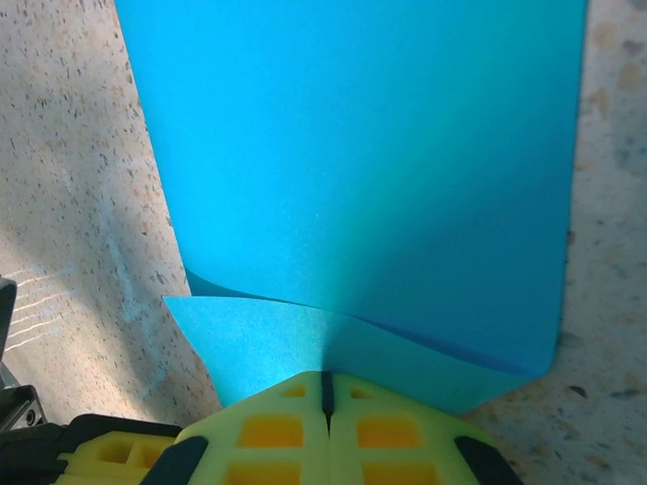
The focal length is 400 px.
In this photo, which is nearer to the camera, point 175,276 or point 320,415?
point 320,415

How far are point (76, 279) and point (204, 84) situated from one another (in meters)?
0.160

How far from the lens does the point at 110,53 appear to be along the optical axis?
0.370ft

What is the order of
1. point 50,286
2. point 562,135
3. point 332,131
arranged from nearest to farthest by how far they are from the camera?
1. point 562,135
2. point 332,131
3. point 50,286

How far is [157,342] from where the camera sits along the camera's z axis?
0.156m

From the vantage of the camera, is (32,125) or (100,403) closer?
(32,125)

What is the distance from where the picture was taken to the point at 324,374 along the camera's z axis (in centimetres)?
8.8

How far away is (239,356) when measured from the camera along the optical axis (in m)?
0.119

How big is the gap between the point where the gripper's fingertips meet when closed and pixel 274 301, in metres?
0.026

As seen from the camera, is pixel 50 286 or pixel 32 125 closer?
pixel 32 125

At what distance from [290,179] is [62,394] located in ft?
1.150

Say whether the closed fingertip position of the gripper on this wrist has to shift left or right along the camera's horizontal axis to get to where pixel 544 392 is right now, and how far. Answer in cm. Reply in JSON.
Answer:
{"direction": "right", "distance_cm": 3.3}

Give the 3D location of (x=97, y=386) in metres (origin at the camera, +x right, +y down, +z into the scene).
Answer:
(-0.140, 0.086, 0.241)

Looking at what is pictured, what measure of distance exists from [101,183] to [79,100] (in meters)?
0.029

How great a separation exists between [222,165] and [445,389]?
7.0cm

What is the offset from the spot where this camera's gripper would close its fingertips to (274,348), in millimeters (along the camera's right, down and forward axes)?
(-15, -7, 13)

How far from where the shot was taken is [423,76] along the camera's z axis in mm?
58

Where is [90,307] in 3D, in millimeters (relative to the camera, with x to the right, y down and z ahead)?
(-120, 31, 200)

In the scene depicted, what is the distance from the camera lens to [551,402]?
6.1 cm

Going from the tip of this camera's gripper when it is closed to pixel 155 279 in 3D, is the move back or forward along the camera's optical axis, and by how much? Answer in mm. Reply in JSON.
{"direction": "forward", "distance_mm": 47}

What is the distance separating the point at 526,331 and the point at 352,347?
3.7cm

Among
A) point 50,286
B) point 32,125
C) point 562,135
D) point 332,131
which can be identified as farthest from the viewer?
point 50,286

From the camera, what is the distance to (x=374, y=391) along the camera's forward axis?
0.078 m

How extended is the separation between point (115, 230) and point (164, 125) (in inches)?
2.47

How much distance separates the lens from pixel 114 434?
13.5 cm

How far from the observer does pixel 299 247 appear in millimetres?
87

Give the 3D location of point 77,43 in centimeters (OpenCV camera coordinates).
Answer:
(-7.9, -6.4, 12.4)
